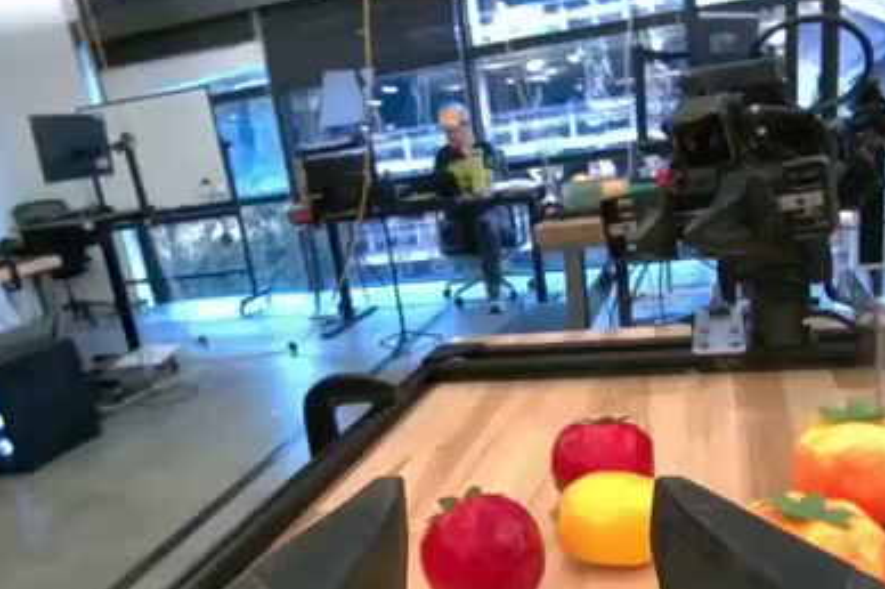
In the camera's view, shifting the gripper which way, left or right, would widen the sideways gap to the yellow lemon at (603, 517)?
Left.
To centre the yellow lemon by extending the frame, which side should I extend, right or left?
Right.
Suppose two grippers wait at opposite side edges of the image. Which one, left or right, has the longer reach to the red tomato at (598, 444)?
Left.
